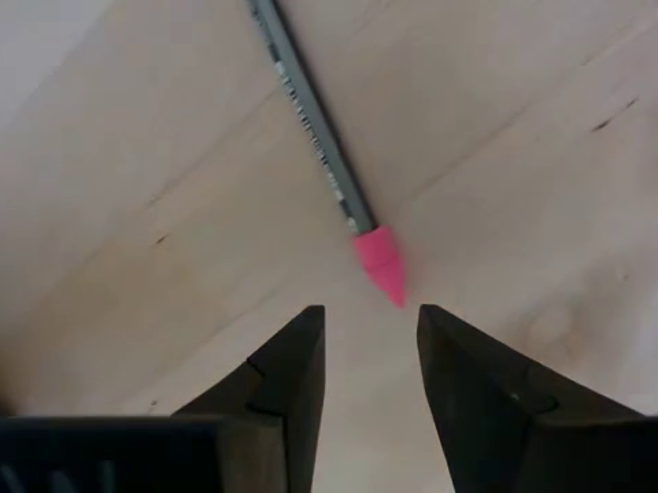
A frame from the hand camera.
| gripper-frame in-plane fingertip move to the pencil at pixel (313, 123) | 1.4 cm left, 4.6 cm up |
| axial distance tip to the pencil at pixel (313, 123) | 3.7 cm |
